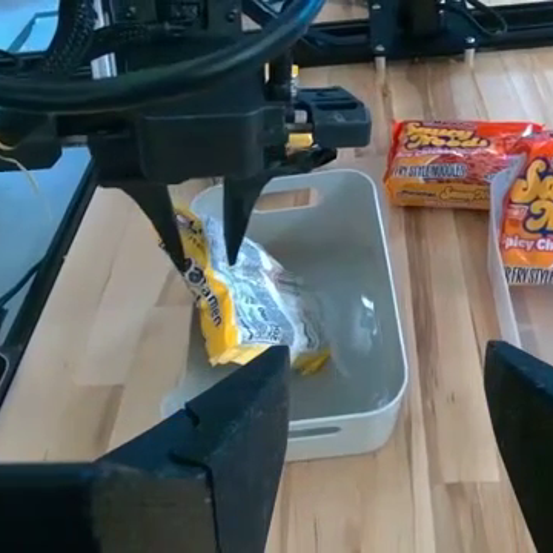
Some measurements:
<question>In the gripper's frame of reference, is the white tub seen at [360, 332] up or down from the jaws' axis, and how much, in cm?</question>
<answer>Down by 12.0 centimetres.</answer>
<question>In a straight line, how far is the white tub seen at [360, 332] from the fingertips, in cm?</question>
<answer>27.6 centimetres.</answer>
